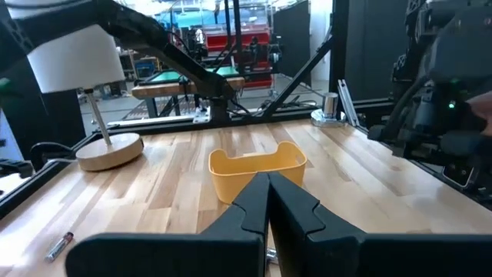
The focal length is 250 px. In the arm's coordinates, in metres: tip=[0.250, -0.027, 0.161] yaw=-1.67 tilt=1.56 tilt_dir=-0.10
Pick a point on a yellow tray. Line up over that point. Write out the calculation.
Yellow tray: pixel (231, 179)
Going straight down, the gripper lands: below the image
Offset right in the image ≈ -0.046 m
Offset up in the image ≈ 0.233 m
Image right, in the arm's axes = (cos(yaw), sin(yaw)) = (cos(-1.67), sin(-1.67)) = (-0.099, -0.995)
Image up, in the arm's axes = (-sin(yaw), cos(yaw)) = (0.995, -0.099)
Move = offset right × image right + offset up × image up = -0.046 × (-0.099, -0.995) + 0.233 × (0.995, -0.099) = (0.236, 0.023) m
Goal = tip + move = (0.250, -0.027) + (0.236, 0.023) = (0.486, -0.004) m
Distance to move = √(0.236² + 0.023²) = 0.237 m
Already lined up (within 0.02 m)? 0.237 ≥ 0.02, so no
